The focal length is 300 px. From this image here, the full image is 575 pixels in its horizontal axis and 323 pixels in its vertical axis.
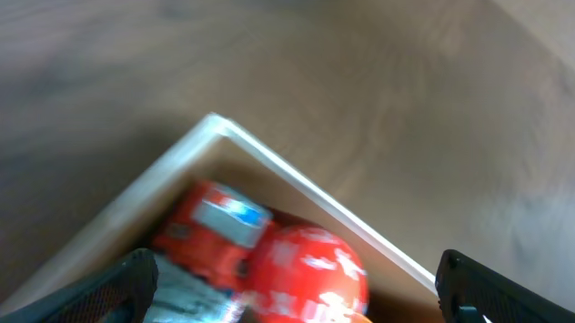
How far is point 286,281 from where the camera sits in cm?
14.6

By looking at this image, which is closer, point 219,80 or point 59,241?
point 59,241

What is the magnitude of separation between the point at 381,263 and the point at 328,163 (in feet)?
0.434

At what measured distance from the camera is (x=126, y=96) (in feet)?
0.829

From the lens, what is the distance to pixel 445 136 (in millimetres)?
364

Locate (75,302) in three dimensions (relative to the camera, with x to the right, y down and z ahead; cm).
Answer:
(-4.6, 3.1, 6.5)

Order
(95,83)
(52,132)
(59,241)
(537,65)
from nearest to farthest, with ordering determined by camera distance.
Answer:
(59,241) → (52,132) → (95,83) → (537,65)

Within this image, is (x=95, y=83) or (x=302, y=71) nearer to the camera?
(x=95, y=83)

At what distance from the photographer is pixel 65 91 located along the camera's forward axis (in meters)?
0.238

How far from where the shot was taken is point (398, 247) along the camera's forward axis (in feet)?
0.916

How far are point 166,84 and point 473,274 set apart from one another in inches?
10.62

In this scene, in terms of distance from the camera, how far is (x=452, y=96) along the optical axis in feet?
1.321

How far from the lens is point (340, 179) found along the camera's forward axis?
0.289 meters

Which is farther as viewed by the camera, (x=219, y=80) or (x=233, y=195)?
(x=219, y=80)

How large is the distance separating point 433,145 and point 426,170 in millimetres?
41

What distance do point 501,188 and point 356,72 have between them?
231 millimetres

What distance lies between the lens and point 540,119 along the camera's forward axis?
0.454m

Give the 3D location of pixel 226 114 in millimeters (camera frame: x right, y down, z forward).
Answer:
(-57, -44, 277)

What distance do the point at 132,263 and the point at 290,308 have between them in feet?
0.278

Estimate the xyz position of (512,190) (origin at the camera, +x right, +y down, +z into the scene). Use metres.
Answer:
(0.283, 0.037, 0.363)

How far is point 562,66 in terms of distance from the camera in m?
0.558

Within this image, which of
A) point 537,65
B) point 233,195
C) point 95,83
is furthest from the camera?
point 537,65

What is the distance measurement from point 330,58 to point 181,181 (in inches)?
10.26
